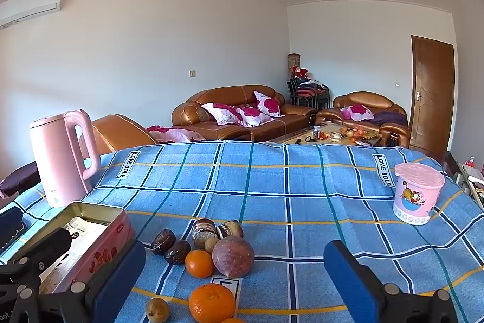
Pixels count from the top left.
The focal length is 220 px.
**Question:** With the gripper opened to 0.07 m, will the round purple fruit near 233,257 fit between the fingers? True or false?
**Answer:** true

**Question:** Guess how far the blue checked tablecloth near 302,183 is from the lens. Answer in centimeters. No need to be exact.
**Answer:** roughly 42 cm

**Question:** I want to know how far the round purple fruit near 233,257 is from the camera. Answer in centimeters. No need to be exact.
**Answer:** roughly 22 cm

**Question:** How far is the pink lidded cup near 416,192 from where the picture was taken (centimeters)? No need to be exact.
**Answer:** roughly 26 cm

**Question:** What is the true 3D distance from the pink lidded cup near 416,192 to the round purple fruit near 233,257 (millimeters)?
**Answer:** roughly 306 mm

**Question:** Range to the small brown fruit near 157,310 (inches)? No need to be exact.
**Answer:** roughly 7 in

